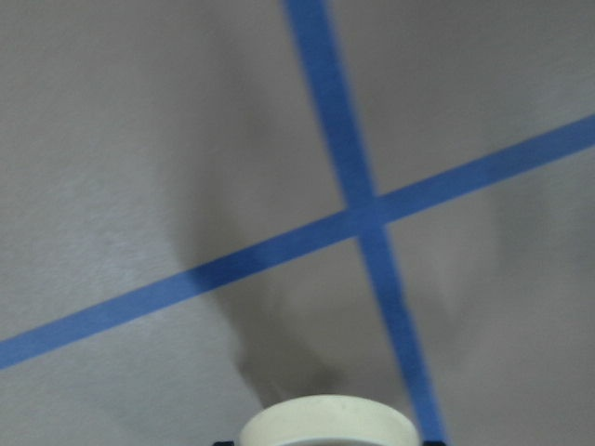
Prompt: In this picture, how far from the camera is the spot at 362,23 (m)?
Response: It's about 0.127 m away.

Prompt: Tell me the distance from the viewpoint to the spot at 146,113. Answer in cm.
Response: About 13.2 cm from the camera.

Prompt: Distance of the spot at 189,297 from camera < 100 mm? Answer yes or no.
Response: No

